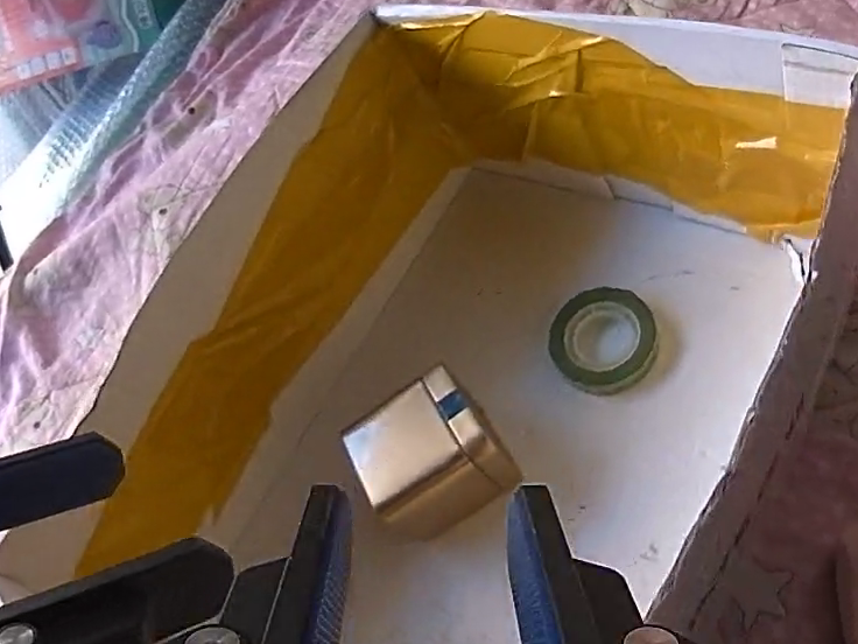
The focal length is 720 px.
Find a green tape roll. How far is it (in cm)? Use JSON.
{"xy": [593, 314], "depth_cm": 31.4}
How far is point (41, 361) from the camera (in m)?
0.494
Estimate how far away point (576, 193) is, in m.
0.361
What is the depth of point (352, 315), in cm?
36.7
